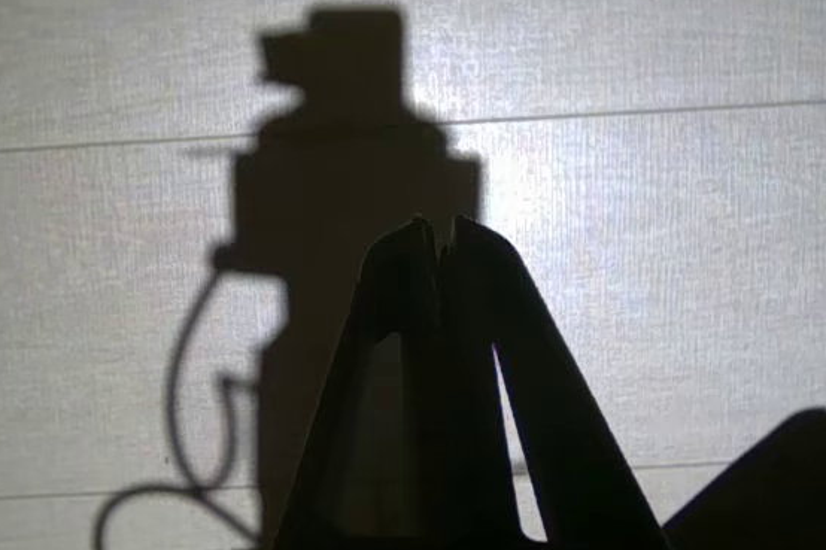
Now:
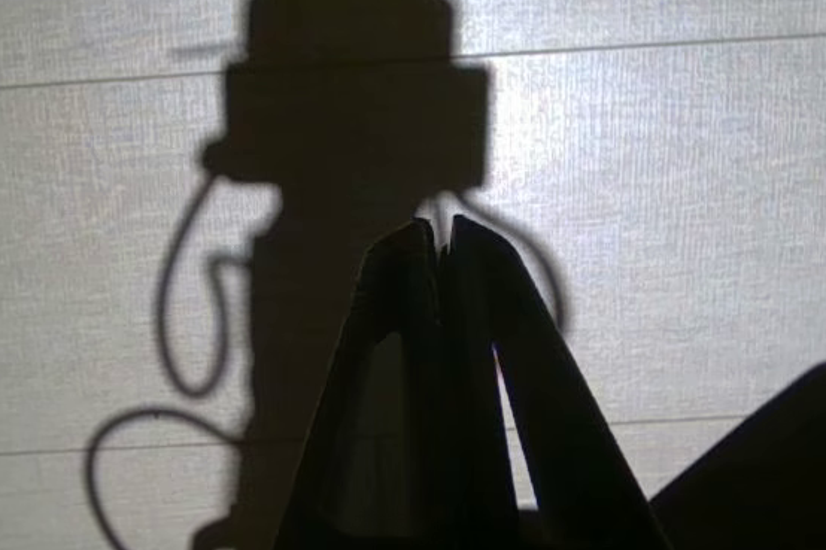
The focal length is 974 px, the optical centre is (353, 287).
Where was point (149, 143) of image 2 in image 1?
[167, 201]
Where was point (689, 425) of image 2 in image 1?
[676, 471]
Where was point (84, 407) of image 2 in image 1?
[98, 451]
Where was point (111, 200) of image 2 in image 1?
[129, 253]
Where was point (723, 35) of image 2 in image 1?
[696, 103]
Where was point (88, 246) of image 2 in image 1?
[107, 296]
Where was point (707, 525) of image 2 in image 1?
out of view
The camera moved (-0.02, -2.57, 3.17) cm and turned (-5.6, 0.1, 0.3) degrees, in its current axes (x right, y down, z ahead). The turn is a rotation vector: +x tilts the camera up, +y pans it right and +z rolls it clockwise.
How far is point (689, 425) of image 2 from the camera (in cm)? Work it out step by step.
Same point in image 1: (676, 471)
Lens distortion: small
With the camera's turn undone = (676, 471) rotated by (5.6, -0.1, -0.3) degrees = (671, 372)
Parallax in y = 372 - 425 = -53 px
Pixels from centre = 372 - 287 = 85 px
Depth = (focal length * move down - pixels from centre * move ahead) / parallax = (974 * (-2.57) - 85 * 3.17) / (-53) = (-2503.18 - 269.45) / (-53) = -2772.63 / (-53) = 52.3 cm
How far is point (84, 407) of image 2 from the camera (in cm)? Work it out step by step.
Same point in image 1: (98, 451)
Lens distortion: small
With the camera's turn undone = (98, 451) rotated by (5.6, -0.1, -0.3) degrees = (100, 356)
Parallax in y = 356 - 407 = -51 px
Pixels from centre = 356 - 287 = 69 px
Depth = (focal length * move down - pixels from centre * move ahead) / parallax = (974 * (-2.57) - 69 * 3.17) / (-51) = (-2503.18 - 218.73) / (-51) = -2721.91 / (-51) = 53.4 cm
